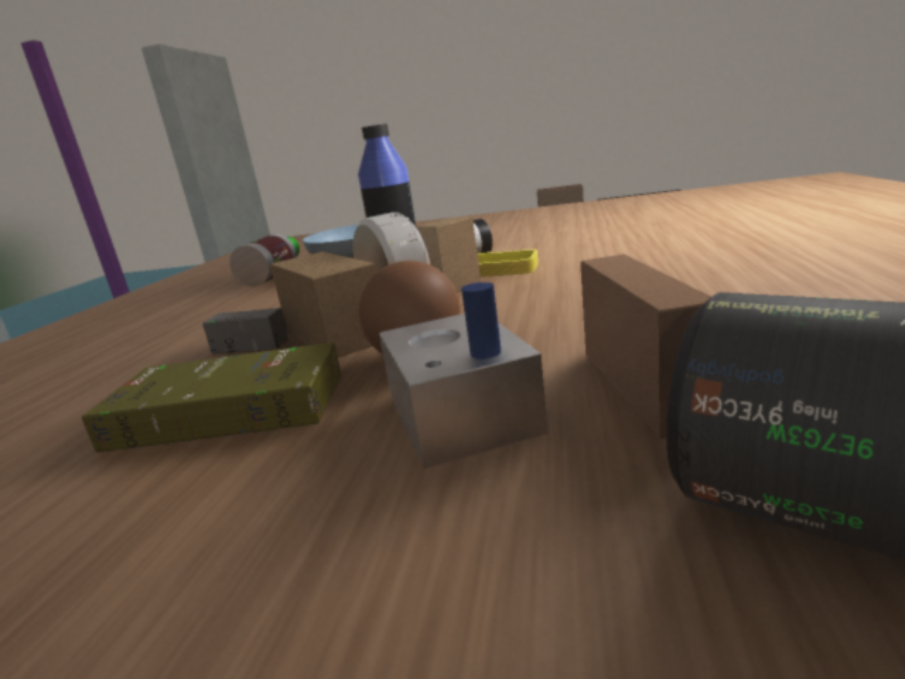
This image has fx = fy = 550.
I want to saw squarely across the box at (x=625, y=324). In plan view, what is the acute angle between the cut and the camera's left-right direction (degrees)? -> 2
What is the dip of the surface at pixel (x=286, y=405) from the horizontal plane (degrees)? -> 90
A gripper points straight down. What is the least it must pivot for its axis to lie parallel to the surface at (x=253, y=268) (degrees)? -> 0
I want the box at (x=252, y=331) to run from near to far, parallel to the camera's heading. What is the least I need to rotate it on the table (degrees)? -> 78
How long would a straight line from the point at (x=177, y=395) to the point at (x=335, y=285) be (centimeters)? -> 12.5
